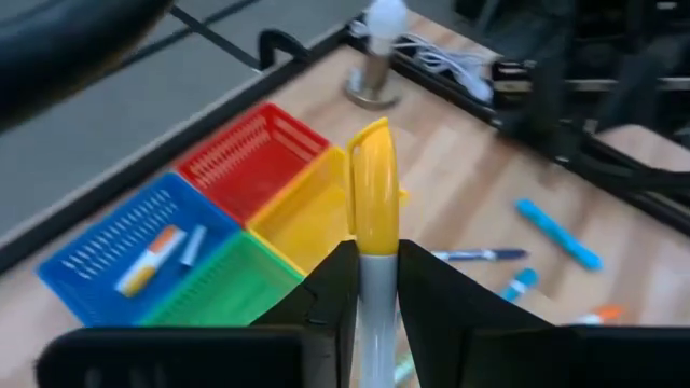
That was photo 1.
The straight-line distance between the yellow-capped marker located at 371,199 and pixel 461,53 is 65.3 centimetres.
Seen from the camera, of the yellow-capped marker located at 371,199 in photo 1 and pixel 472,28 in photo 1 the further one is pixel 472,28 in photo 1.
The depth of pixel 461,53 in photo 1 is 65.4 centimetres.
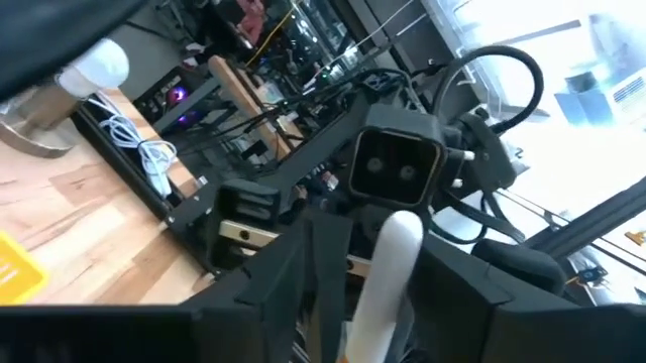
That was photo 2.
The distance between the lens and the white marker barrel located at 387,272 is 8.4 centimetres.
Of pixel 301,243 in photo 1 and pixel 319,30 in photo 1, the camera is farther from pixel 319,30 in photo 1.
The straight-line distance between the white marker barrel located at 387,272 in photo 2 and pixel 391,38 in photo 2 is 412.4 centimetres.
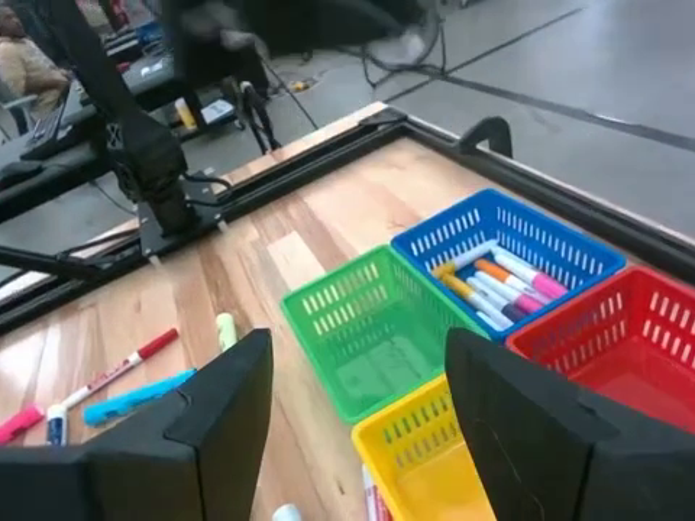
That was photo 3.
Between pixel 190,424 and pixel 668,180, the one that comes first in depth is pixel 190,424.
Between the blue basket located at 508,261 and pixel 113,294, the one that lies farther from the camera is pixel 113,294.
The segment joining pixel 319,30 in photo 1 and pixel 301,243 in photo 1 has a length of 203.3 centimetres.
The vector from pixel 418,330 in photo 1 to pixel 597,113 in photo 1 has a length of 32.4 centimetres.
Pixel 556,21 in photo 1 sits 206.9 centimetres from the camera.
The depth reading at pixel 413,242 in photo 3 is 44.3 centimetres.
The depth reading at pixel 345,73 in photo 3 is 385.7 centimetres.
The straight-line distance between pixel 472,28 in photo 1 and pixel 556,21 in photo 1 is 47.7 centimetres.
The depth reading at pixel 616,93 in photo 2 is 225.0 centimetres.
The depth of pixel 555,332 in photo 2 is 4.5 centimetres.
